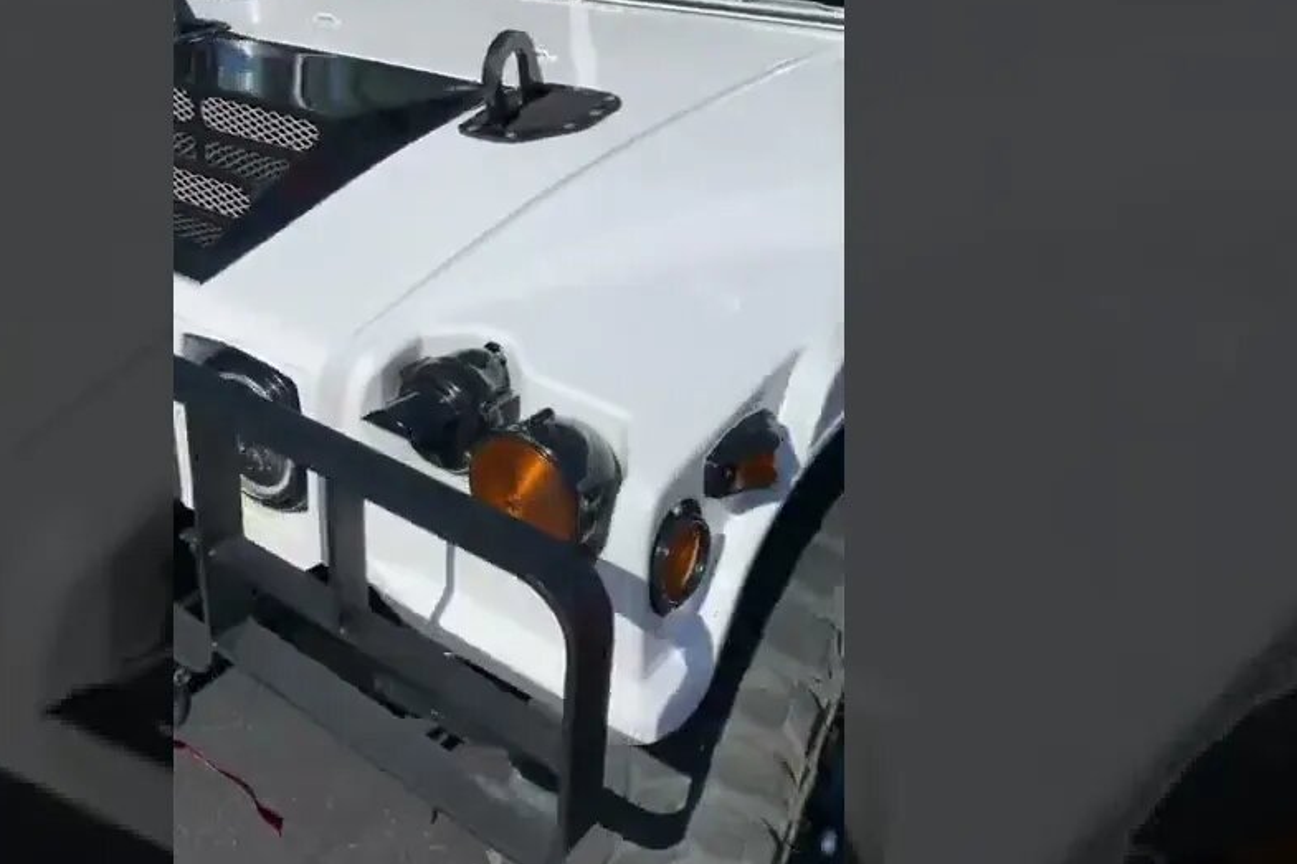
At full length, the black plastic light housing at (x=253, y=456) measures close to 0.23 m.
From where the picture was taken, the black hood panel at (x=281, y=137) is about 3.40 m away.
